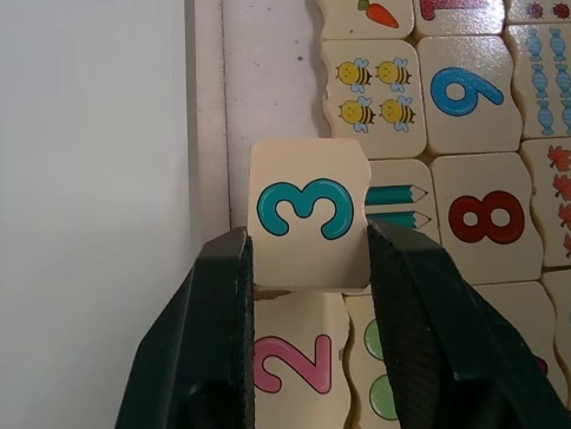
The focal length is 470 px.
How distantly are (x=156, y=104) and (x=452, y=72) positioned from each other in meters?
0.09

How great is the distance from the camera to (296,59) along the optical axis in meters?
0.13

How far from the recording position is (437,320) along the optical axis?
0.07 m

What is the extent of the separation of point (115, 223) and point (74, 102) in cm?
3.8

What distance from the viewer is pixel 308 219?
100mm

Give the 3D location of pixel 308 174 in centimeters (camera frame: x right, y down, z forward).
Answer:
(0.5, -0.9, 10.3)

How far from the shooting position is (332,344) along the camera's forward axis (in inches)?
4.76

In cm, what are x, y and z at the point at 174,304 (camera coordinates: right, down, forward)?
(-1.8, 1.4, 7.3)

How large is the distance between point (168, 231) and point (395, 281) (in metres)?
0.07

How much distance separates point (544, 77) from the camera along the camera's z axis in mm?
137

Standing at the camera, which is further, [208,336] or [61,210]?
[61,210]

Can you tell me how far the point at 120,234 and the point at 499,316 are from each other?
0.309 ft

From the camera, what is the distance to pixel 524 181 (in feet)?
0.43

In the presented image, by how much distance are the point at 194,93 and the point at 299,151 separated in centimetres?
4.5

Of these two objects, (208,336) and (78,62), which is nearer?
(208,336)

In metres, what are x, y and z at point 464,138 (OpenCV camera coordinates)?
(0.050, -0.021, 0.132)

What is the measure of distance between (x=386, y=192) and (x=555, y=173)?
50 millimetres

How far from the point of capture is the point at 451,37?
5.35 inches

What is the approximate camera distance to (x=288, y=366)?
119mm

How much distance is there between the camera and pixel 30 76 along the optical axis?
12.9 centimetres
